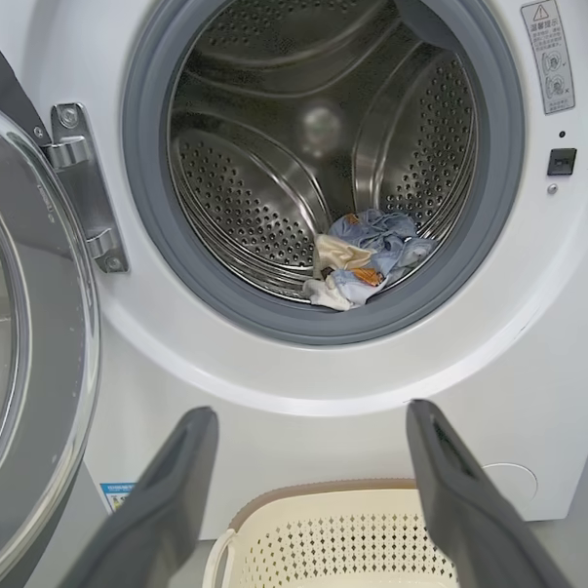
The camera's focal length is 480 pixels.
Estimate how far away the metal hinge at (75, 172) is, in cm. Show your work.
True size ≈ 13.4 cm
Edges: (57, 106), (104, 271)
Size in pixels = √((104 − 57)² + (271 − 106)²) = 172 px
Distance from the camera = focal length × true size / size in pixels = 480 × 13.4 / 172 = 37.4 cm
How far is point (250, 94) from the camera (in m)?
0.641
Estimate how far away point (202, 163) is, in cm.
64.7
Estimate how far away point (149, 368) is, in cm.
46.2
